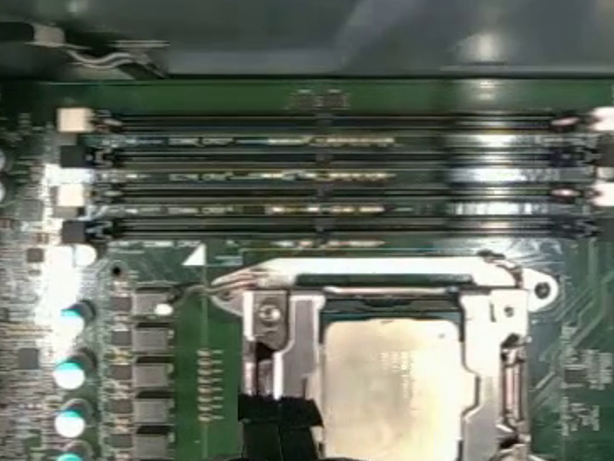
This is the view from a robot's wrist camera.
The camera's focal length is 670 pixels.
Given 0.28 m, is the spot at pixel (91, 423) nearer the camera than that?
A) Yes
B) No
A) Yes
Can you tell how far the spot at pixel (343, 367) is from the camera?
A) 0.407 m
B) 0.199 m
B) 0.199 m
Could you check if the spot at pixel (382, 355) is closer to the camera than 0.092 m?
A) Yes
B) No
B) No
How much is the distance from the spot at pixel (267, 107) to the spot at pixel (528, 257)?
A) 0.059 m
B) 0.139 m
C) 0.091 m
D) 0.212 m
C) 0.091 m
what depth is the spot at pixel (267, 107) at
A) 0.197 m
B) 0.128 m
A) 0.197 m
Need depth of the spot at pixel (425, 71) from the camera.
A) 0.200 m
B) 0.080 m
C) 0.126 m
A) 0.200 m
